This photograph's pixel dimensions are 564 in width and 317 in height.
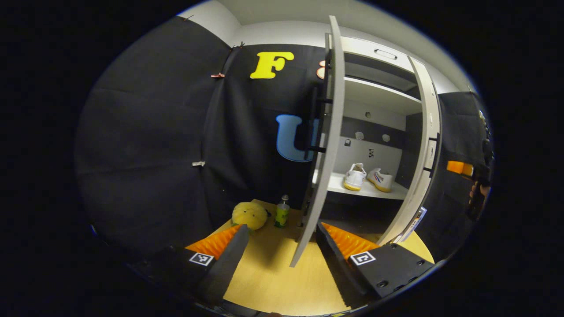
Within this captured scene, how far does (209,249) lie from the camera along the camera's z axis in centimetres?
8.2

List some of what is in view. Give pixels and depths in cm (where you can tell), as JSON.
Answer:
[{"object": "book", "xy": [414, 222]}, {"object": "wooden floor", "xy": [273, 281]}, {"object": "yellow plush toy", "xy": [249, 215], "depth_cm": 56.8}, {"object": "small green bottle", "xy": [282, 213], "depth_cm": 61.7}]

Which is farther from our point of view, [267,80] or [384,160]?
[267,80]

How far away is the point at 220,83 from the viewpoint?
30.73 inches

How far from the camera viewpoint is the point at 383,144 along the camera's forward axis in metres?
0.617

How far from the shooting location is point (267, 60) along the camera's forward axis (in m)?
0.749

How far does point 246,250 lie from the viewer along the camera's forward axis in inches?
17.07

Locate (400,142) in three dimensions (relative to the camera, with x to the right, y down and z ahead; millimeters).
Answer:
(668, -117, 578)

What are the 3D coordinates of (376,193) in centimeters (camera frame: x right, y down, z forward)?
(34.2, 13.5, 41.6)

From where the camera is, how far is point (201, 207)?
2.947 ft

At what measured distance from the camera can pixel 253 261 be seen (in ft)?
1.241

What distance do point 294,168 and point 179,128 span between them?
75.5 cm

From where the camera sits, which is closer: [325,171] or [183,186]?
[325,171]

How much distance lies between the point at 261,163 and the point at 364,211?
676mm

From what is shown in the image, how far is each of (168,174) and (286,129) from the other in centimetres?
77.9

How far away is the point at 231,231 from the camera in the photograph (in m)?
0.120

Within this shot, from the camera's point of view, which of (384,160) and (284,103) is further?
(284,103)

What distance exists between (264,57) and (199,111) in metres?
0.629
